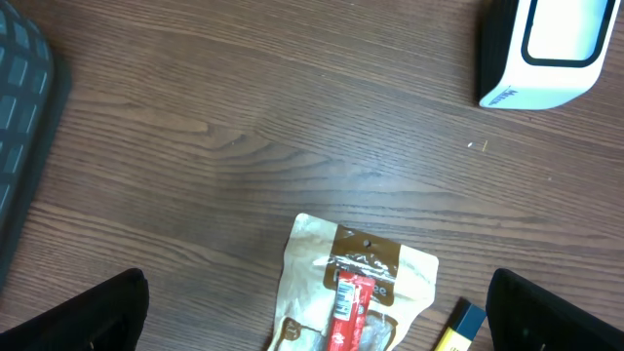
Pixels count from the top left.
<question>By how much does the camera's distance to the point at (377, 335) exceed its distance to the point at (20, 96)?</question>
<answer>About 58 millimetres.</answer>
<question>By how much does the camera's distance to the point at (515, 150) exceed its distance to the point at (500, 63)?</question>
<answer>About 51 millimetres.</answer>
<question>Estimate depth: the point at (214, 150).</question>
<answer>That's 327 millimetres.</answer>
<question>the depth at the point at (57, 238)?</question>
<answer>Close to 316 millimetres.</answer>
<question>Please compute the straight-line distance between the point at (382, 174) and the point at (20, 96).</question>
<answer>326 millimetres</answer>
<question>How far away from the viewer does the point at (382, 174) sit?</question>
<answer>It's 333 millimetres away.</answer>
